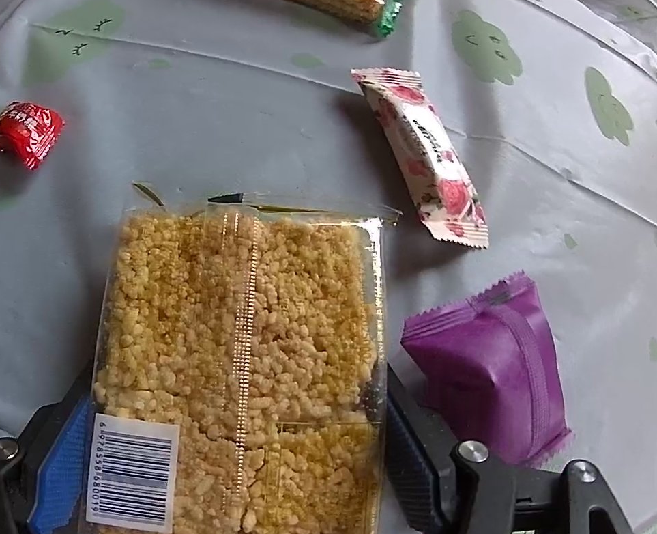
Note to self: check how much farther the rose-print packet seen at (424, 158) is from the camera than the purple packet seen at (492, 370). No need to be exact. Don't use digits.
Forty-one millimetres
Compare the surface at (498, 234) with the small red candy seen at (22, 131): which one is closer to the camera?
The small red candy seen at (22, 131)
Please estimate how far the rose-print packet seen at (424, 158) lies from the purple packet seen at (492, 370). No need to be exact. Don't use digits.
Seventy-six millimetres
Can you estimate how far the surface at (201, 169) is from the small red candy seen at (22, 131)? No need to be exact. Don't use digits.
Sixty-nine millimetres
